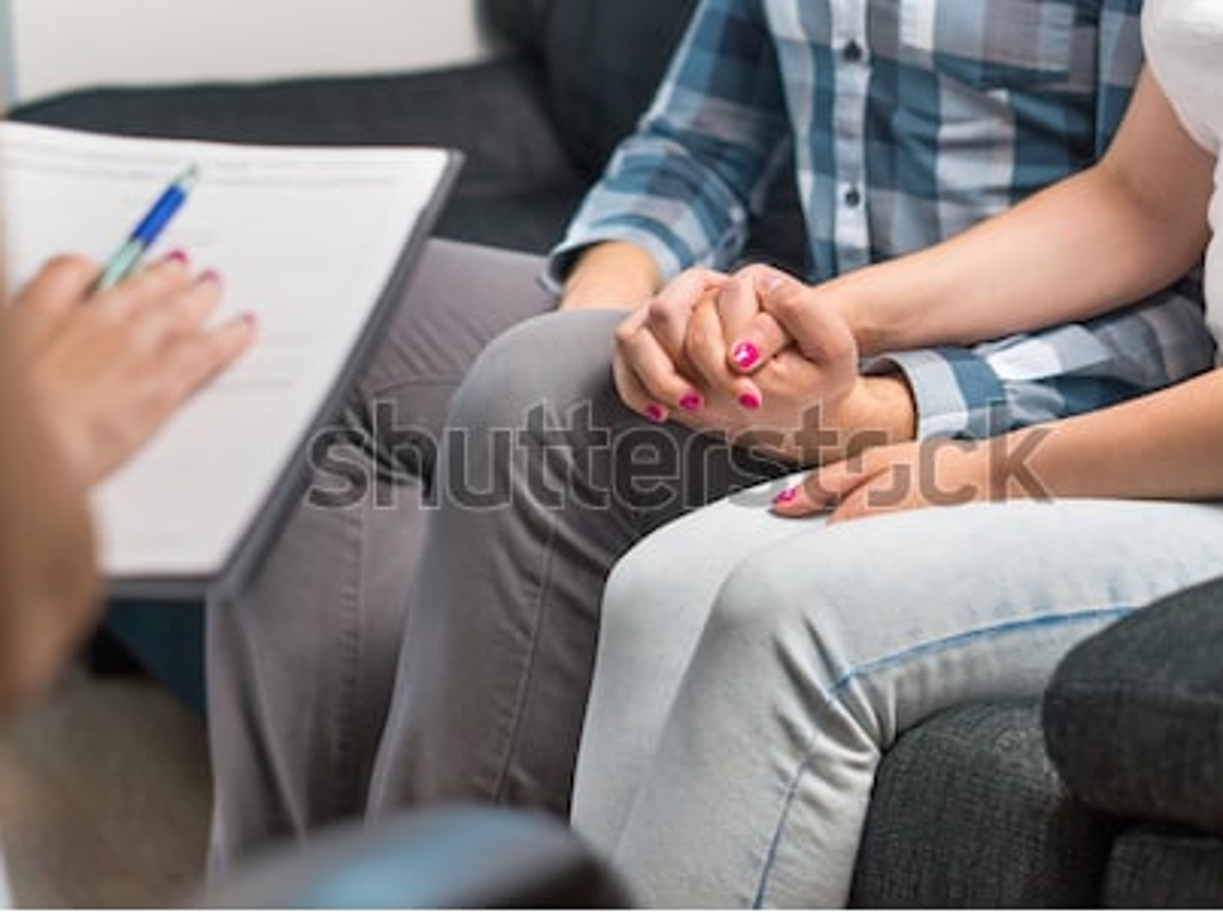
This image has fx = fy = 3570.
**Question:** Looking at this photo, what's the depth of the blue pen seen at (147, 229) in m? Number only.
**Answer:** 2.08

